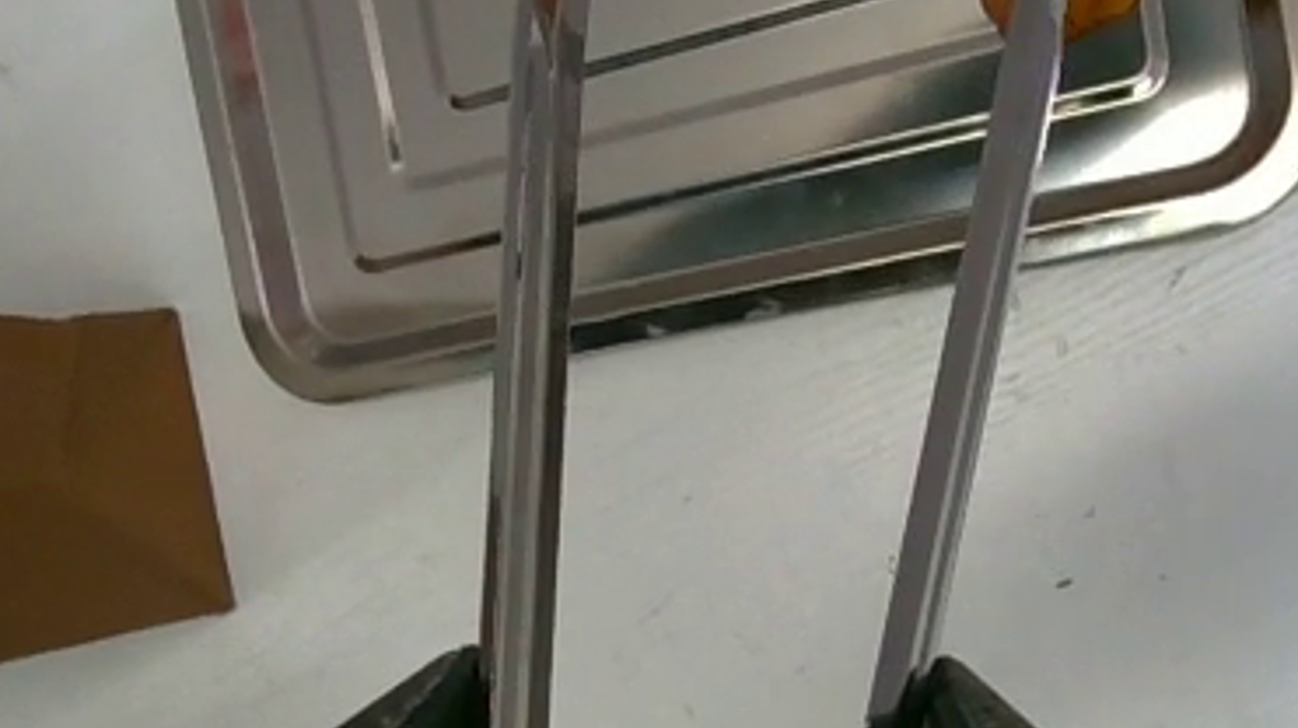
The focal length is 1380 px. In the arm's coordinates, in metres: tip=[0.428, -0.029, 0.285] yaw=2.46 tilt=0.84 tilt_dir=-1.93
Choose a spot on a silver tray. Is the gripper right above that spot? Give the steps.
Silver tray: pixel (795, 47)
Spot straight below the gripper: (1050, 505)
Error right in the picture ~ -0.076 m
Error up in the picture ~ 0.134 m
Picture right, in the arm's axes = (cos(yaw), sin(yaw)) = (cos(2.46), sin(2.46)) = (-0.777, 0.630)
Picture up, in the arm's axes = (-sin(yaw), cos(yaw)) = (-0.630, -0.777)
Move = error right * picture right + error up * picture up = -0.076 * (-0.777, 0.630) + 0.134 * (-0.630, -0.777) = (-0.025, -0.152) m
Target = tip + move = (0.428, -0.029) + (-0.025, -0.152) = (0.403, -0.181) m
Length of the move = sqrt((-0.025)**2 + (-0.152)**2) = 0.154 m
Lined up (within 0.02 m)? 0.154 >= 0.02, so no
